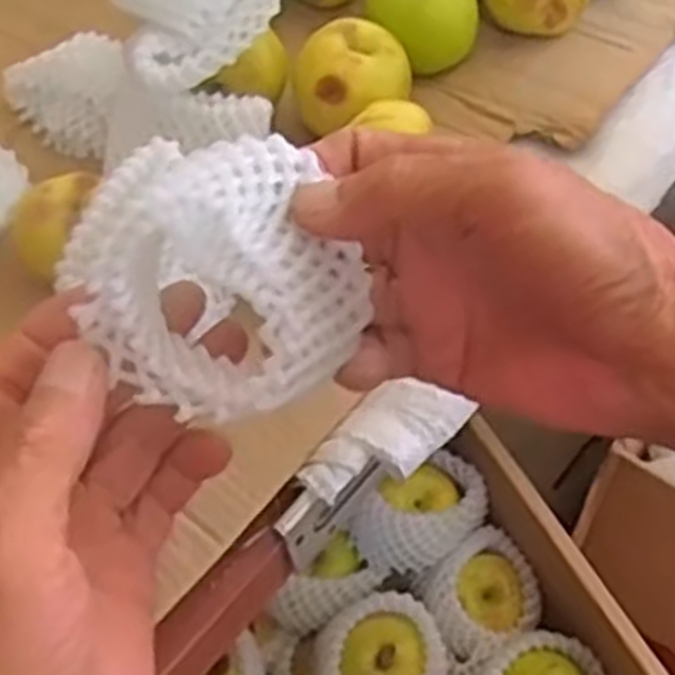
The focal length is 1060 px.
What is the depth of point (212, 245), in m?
0.283
